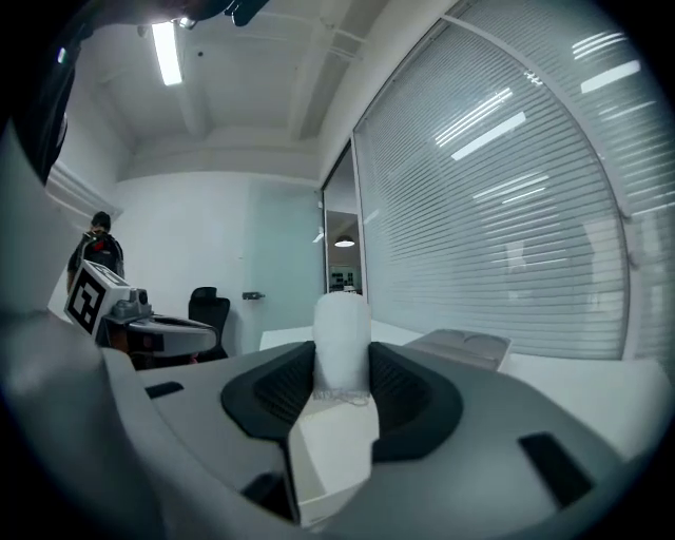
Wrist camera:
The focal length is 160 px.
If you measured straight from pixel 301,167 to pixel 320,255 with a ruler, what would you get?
4.3ft
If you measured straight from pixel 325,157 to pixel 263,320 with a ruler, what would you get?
6.6ft
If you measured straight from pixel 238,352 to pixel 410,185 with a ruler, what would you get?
6.8ft
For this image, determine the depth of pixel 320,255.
6.1ft
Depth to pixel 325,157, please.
5.6ft
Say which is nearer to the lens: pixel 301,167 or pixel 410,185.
Pixel 410,185
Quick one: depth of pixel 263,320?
5.0ft
